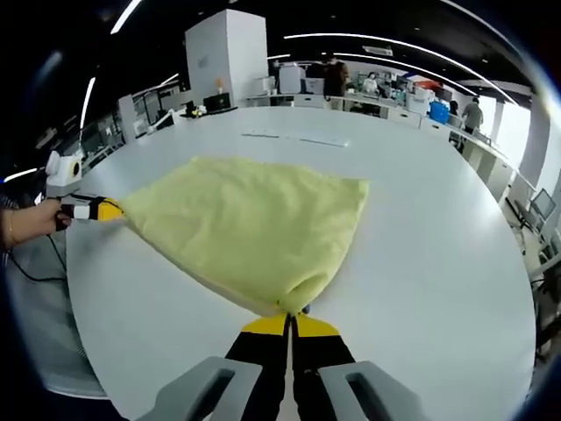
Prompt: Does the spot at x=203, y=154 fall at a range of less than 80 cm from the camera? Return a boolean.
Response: True

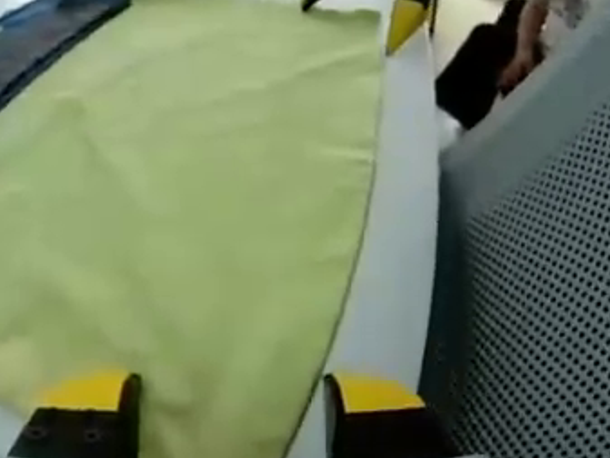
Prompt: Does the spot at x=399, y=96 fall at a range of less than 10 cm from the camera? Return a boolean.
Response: False

